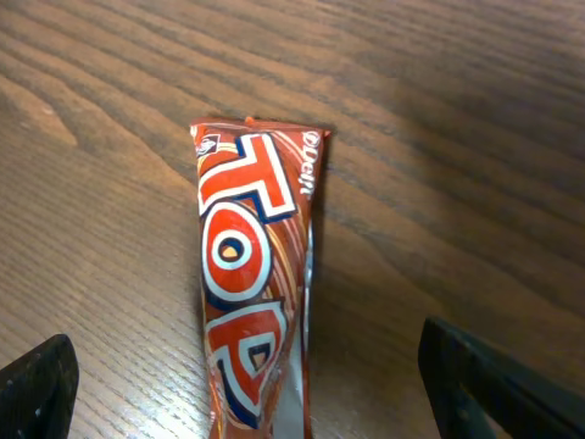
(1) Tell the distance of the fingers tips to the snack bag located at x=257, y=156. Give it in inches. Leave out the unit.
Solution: 2.7
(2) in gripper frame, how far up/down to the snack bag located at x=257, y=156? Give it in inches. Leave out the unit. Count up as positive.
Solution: 1.3
